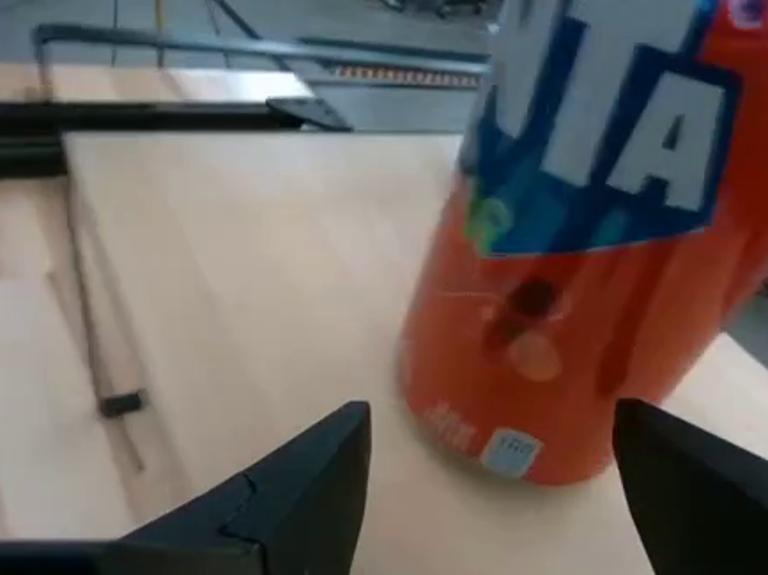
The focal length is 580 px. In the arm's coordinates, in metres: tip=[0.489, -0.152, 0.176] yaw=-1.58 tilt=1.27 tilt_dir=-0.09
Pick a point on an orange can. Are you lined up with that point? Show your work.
Orange can: at (627, 230)
Where the gripper would land, going straight down: (451, 523)
Offset right in the picture ~ 0.009 m
Offset up in the picture ~ 0.009 m
Picture right, in the arm's axes = (cos(yaw), sin(yaw)) = (cos(-1.58), sin(-1.58)) = (-0.009, -1.000)
Picture up, in the arm's axes = (-sin(yaw), cos(yaw)) = (1.000, -0.009)
Move = offset right * picture right + offset up * picture up = 0.009 * (-0.009, -1.000) + 0.009 * (1.000, -0.009) = (0.009, -0.009) m
Target = tip + move = (0.489, -0.152) + (0.009, -0.009) = (0.498, -0.161) m
Length of the move = sqrt(0.009**2 + (-0.009)**2) = 0.013 m
Lined up (within 0.02 m)? 0.013 < 0.02, so yes
